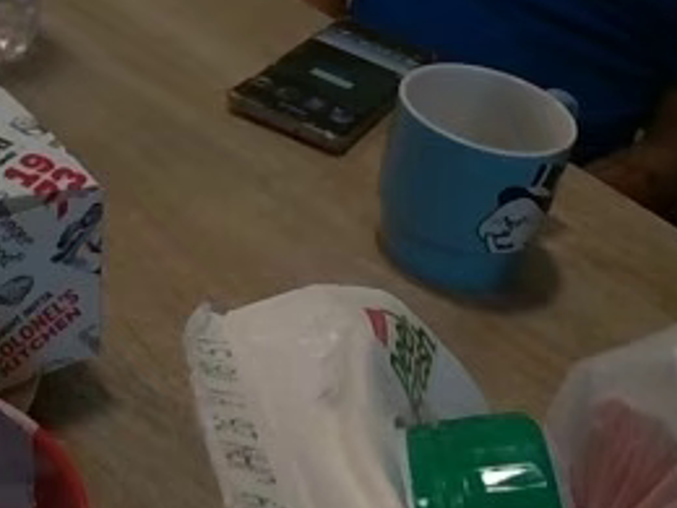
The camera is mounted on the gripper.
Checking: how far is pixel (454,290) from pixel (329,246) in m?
0.066 meters.
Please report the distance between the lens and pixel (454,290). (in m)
0.511 meters.
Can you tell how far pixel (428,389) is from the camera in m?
0.125 meters.
